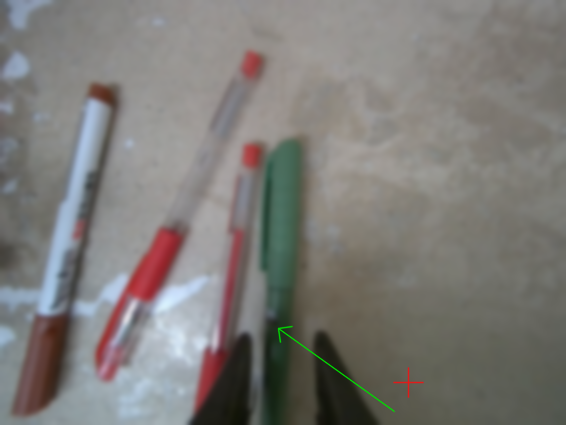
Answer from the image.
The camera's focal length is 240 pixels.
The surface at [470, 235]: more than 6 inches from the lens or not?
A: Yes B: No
B
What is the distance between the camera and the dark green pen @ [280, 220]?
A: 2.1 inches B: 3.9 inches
B
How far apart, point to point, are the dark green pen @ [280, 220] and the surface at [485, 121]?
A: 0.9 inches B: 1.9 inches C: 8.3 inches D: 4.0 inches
D
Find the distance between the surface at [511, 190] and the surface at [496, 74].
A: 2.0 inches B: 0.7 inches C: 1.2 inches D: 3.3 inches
A
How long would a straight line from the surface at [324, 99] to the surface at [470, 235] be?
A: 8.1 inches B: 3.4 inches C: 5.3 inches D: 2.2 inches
B
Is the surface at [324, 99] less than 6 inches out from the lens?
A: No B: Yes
B
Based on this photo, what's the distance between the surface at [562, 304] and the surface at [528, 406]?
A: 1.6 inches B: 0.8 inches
A
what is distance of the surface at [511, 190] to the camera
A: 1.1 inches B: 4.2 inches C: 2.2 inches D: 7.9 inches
B
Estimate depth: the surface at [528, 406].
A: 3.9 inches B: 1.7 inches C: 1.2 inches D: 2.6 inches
A
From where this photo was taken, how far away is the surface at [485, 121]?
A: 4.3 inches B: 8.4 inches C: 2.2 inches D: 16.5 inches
A
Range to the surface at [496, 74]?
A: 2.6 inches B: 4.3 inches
B
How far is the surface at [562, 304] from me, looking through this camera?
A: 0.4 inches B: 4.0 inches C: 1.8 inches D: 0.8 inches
B
